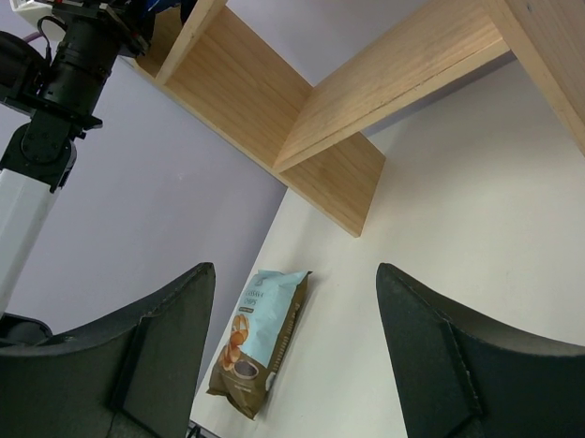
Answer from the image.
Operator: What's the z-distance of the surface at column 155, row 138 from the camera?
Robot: 94 cm
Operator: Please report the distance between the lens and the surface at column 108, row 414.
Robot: 7 cm
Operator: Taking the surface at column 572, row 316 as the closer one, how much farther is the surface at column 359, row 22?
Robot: 34 cm
